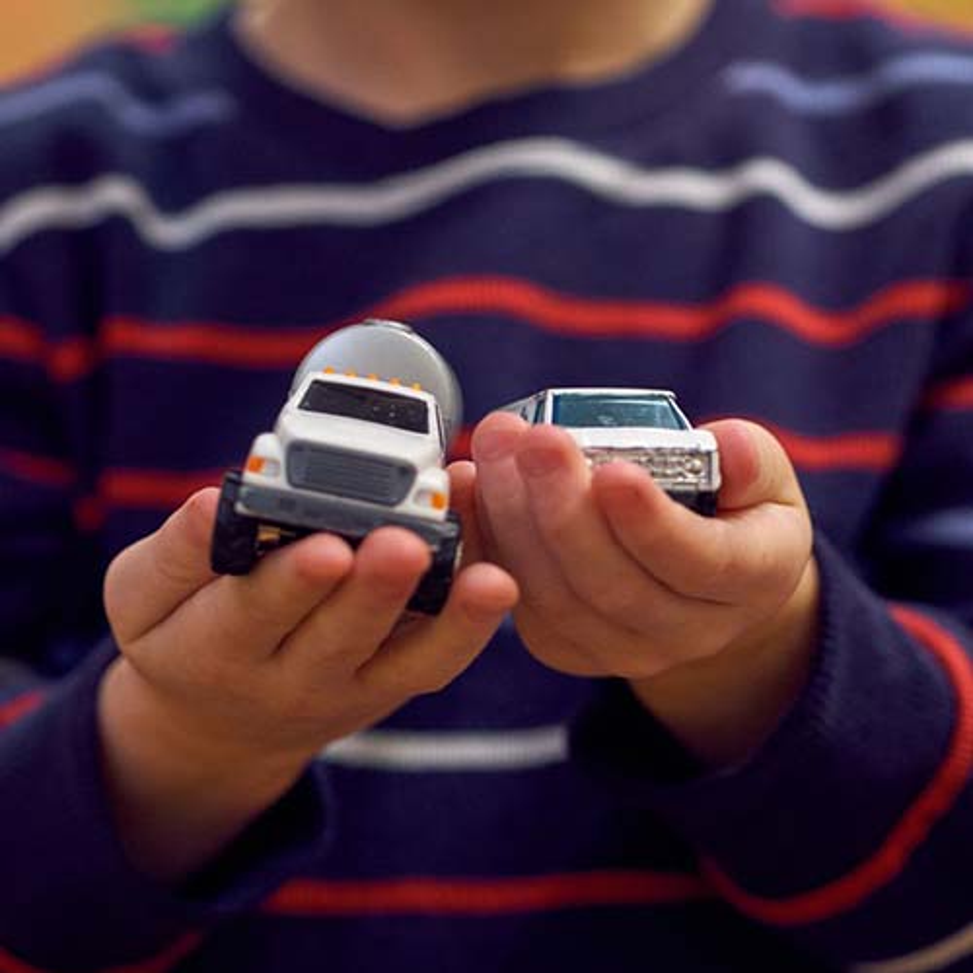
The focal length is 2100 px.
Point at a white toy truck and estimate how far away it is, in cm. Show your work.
Pixel: (351, 454)
Endpoints: (246, 571), (440, 357)
Apparent size = sqrt((440 - 246)^2 + (571 - 357)^2) = 289 px
Actual size: about 3.6 cm
Depth = focal length * actual size / apparent size = 2100 * 3.6 / 289 = 26.2 cm
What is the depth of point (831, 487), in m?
0.381
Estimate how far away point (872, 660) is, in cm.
32.1
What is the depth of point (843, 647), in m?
0.314
